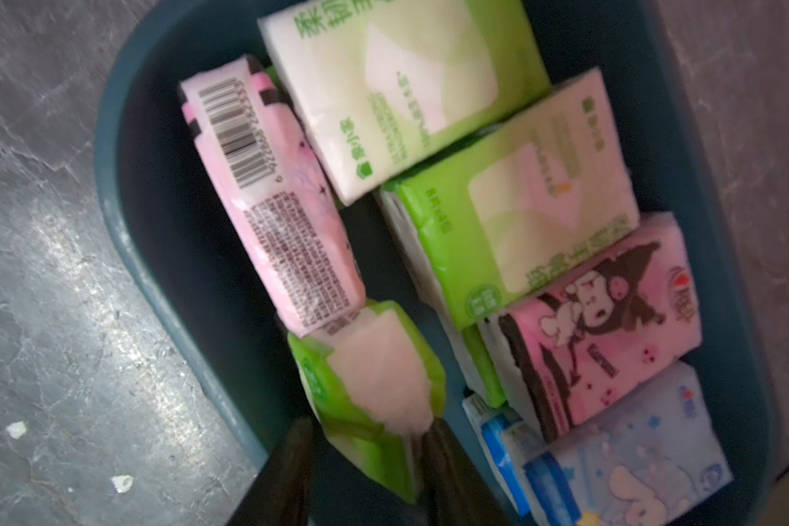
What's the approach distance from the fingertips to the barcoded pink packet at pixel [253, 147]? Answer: 33 millimeters
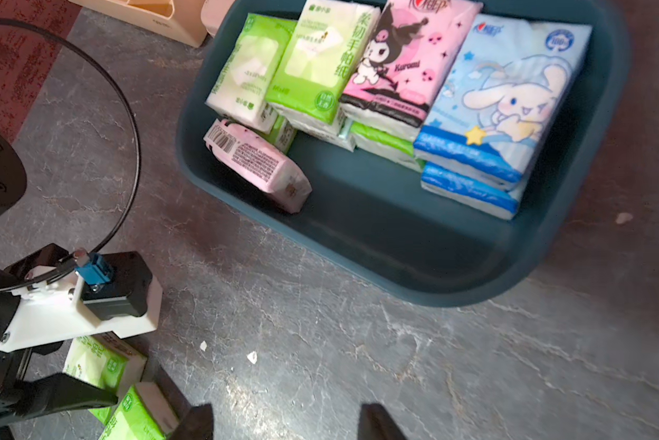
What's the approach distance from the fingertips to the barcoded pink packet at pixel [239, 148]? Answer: 183 millimeters
